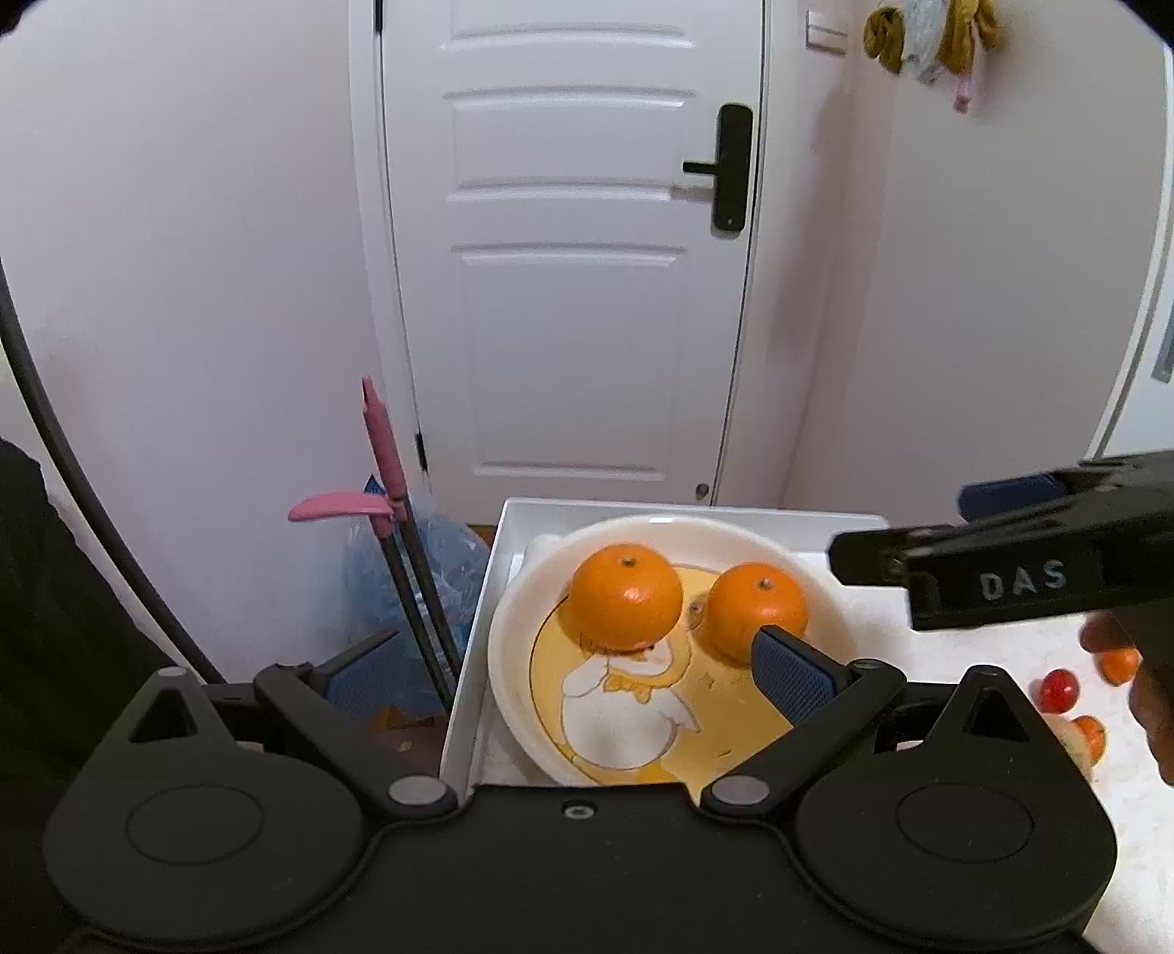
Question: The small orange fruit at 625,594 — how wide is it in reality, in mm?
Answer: 59

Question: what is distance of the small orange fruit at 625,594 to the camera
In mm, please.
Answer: 266

